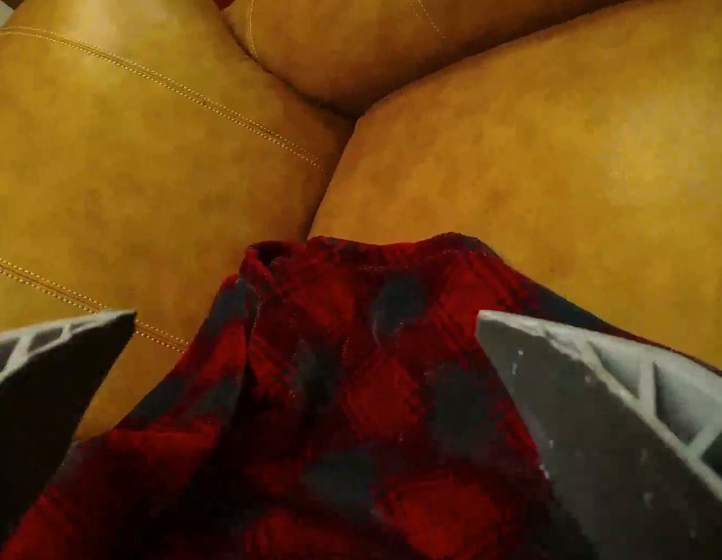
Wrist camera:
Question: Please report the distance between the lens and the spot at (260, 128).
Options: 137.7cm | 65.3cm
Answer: 65.3cm

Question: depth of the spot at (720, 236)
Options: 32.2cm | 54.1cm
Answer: 32.2cm

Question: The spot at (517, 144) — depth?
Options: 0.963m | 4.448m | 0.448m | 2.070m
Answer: 0.448m

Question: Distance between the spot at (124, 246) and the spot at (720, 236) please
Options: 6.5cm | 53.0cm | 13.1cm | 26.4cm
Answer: 53.0cm

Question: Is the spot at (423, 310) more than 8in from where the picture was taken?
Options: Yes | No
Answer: Yes

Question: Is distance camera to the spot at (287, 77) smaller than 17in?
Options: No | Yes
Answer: No

